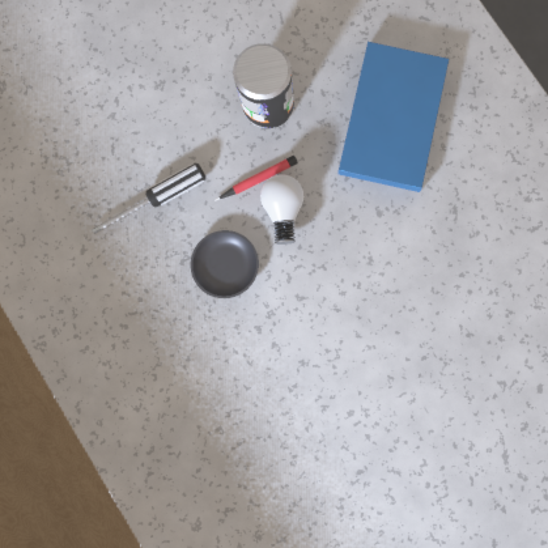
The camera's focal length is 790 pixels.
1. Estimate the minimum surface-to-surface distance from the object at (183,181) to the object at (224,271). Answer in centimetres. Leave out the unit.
6.1
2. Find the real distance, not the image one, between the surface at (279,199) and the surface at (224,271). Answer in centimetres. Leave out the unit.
11.6
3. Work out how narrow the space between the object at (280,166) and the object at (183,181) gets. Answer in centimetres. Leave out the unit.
2.6
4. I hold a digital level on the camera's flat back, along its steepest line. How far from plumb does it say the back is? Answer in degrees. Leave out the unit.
83
